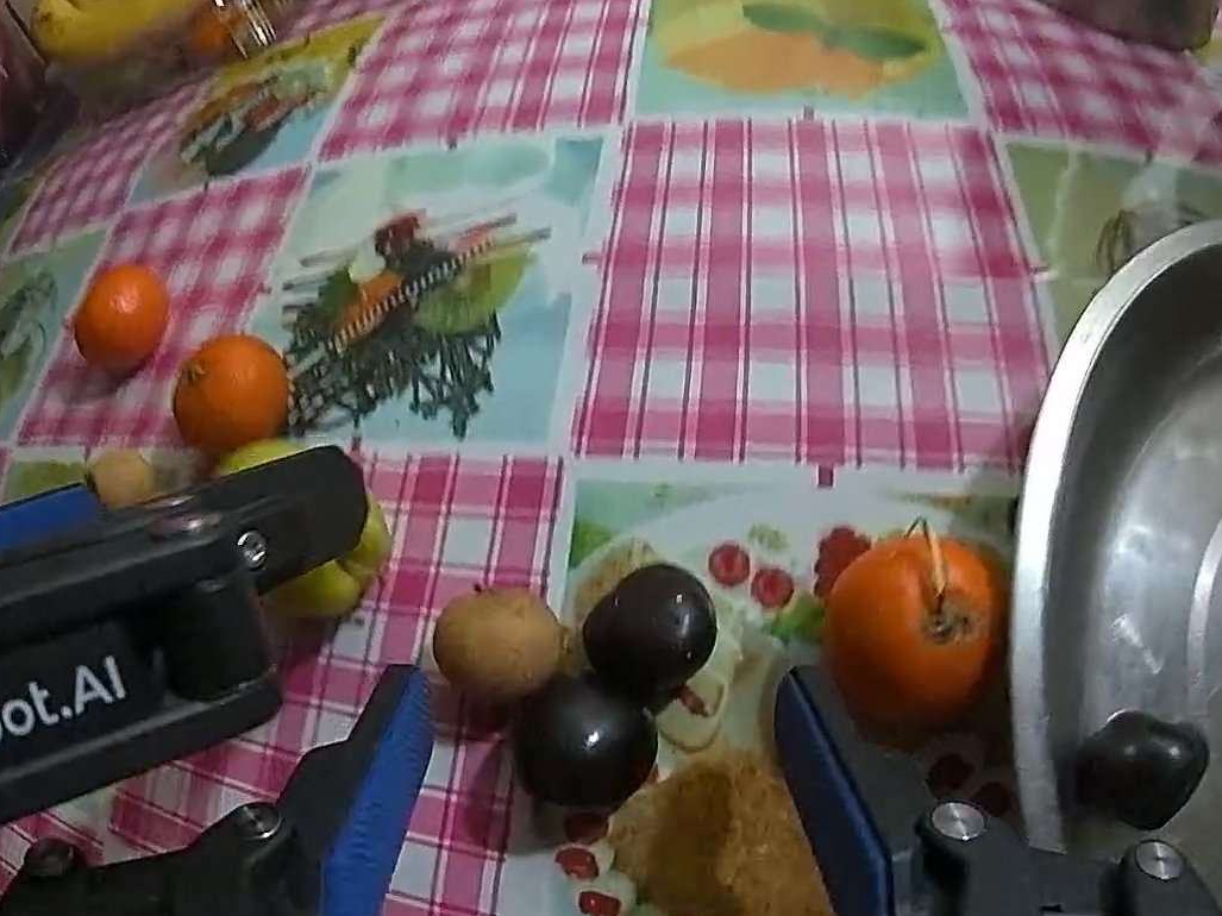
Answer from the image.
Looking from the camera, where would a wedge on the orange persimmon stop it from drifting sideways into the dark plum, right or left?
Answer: Right.
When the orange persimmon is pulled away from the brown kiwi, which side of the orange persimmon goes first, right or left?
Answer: Right.
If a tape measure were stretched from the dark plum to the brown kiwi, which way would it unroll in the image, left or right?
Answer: Left.
